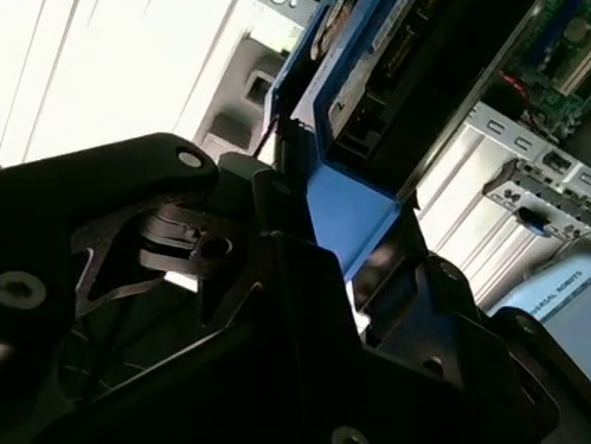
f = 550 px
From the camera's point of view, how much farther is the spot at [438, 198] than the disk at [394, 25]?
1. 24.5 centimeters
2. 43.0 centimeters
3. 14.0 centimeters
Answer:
2
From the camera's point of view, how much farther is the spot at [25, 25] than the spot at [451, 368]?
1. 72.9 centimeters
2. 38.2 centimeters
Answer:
2
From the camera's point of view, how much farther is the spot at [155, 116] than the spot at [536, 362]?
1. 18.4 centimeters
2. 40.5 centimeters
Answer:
2
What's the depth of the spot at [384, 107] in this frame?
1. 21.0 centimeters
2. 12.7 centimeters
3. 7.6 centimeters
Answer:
2
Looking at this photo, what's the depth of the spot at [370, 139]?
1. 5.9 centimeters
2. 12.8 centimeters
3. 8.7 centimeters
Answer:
2
